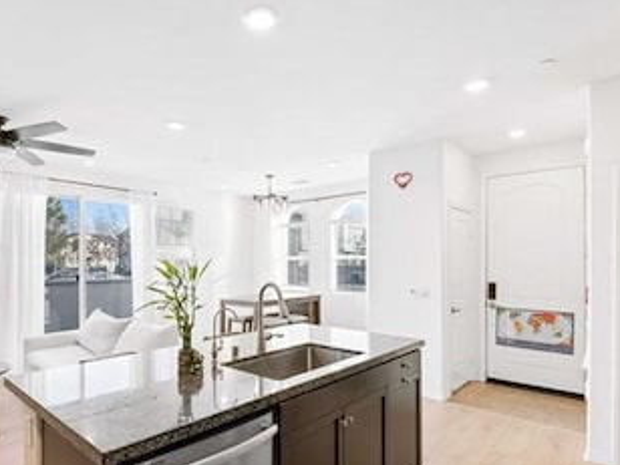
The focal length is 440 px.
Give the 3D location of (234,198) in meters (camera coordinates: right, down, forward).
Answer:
(-1.47, -0.58, 7.94)

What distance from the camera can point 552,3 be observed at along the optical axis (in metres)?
2.33

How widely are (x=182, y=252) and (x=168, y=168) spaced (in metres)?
1.75

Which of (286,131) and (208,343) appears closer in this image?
(208,343)

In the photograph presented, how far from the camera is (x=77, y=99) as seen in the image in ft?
10.6

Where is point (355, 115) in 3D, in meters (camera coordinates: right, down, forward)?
(0.32, -0.96, 3.88)

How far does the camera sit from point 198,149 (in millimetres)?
4828

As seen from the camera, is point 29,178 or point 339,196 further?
point 339,196

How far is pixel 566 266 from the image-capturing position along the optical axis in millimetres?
4880

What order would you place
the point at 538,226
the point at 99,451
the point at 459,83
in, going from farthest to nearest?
the point at 538,226
the point at 459,83
the point at 99,451

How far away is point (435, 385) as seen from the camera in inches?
182

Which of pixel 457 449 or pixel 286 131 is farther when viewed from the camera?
pixel 286 131

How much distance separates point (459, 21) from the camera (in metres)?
2.43

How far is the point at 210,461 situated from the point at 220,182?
19.0 feet

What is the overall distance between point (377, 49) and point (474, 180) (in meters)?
3.15

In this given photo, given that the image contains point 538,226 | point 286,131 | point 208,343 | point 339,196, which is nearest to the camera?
point 208,343

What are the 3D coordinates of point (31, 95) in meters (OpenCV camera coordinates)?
(-2.11, -1.01, 3.10)

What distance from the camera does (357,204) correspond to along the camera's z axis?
754cm

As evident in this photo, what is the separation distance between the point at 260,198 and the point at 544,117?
14.1 feet

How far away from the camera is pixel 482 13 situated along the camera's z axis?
237 cm

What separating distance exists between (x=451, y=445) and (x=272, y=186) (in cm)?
481

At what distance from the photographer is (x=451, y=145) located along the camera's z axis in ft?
16.0

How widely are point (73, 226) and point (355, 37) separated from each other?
471cm
